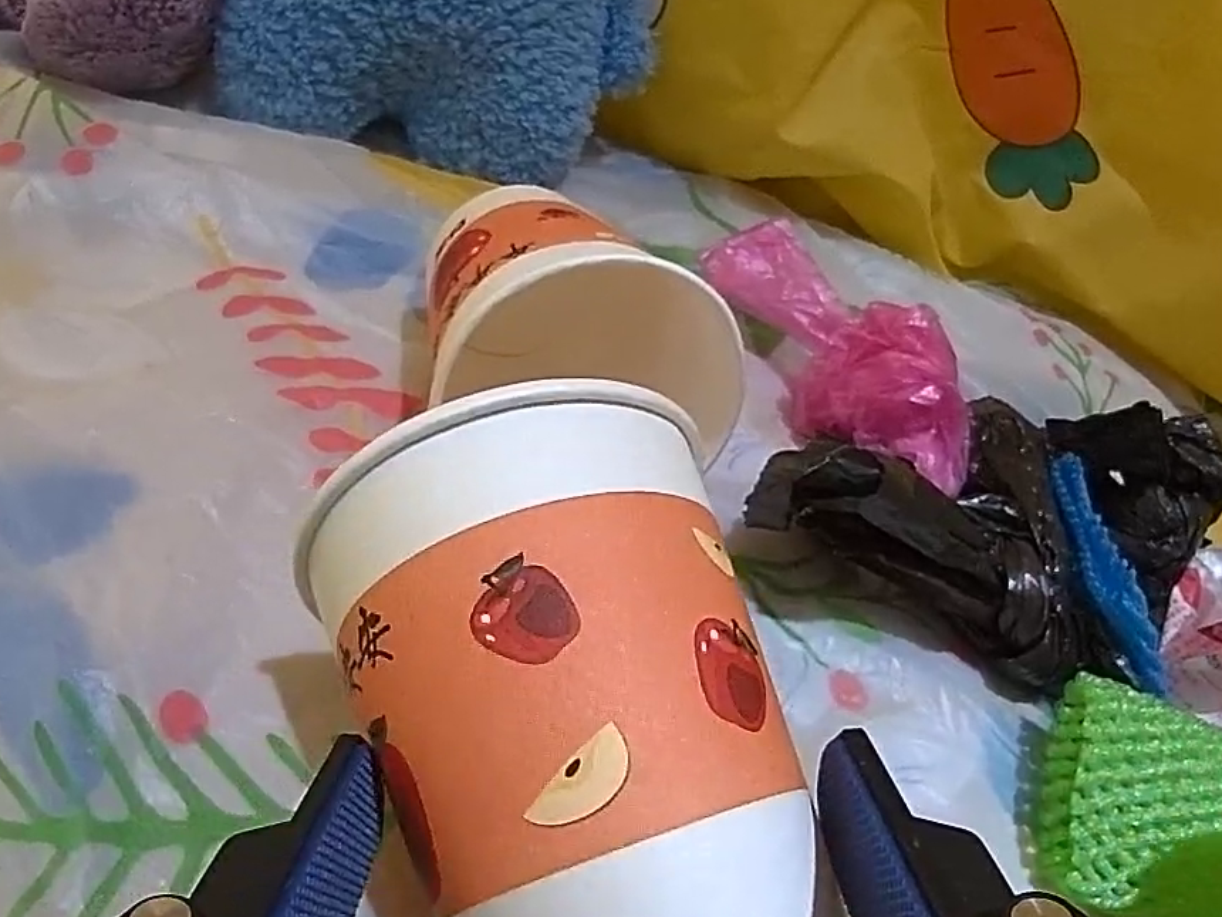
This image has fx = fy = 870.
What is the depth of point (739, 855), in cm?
9.6
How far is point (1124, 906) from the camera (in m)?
0.168
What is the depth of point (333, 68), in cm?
28.7
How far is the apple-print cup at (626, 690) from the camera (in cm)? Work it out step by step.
Real size: about 5.1 cm
Edges: (384, 768), (759, 648)
Apparent size = sqrt((759 - 384)^2 + (768 - 648)^2) = 394 px
Distance from the camera = focal length * real size / apparent size = 870 * 5.1 / 394 = 11.3 cm
